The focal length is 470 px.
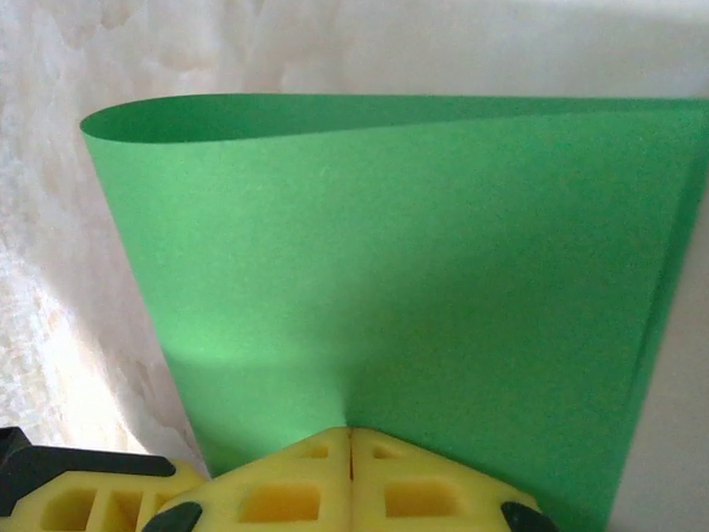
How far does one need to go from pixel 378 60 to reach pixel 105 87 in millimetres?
109

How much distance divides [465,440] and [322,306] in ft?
0.106

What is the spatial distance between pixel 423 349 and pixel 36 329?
0.274m

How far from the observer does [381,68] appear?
7.5 cm

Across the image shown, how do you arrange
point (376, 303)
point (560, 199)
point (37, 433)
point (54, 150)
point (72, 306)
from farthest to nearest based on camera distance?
point (37, 433), point (72, 306), point (54, 150), point (376, 303), point (560, 199)

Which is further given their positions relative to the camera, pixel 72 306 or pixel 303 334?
pixel 72 306

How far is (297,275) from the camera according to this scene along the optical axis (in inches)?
3.30

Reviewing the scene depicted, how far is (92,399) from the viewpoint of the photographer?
8.42 inches

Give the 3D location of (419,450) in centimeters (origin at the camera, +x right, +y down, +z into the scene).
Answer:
(1.1, 3.1, 7.9)

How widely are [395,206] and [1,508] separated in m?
0.111

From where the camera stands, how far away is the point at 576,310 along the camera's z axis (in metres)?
0.058

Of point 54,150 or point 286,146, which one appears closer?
point 286,146

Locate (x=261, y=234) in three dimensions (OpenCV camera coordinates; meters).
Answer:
(-0.017, -0.006, 0.086)

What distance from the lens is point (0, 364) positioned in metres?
0.370

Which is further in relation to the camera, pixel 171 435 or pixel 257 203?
pixel 171 435

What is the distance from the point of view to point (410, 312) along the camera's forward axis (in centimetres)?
7.3

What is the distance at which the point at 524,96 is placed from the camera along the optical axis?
61mm

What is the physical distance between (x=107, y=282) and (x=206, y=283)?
0.095 m

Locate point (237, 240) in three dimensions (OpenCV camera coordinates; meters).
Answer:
(-0.022, -0.005, 0.090)

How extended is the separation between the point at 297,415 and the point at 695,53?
0.086 metres

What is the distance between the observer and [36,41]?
179mm

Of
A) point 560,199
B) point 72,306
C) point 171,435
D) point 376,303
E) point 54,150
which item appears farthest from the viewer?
point 72,306

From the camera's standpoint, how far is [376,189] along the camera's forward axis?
70mm
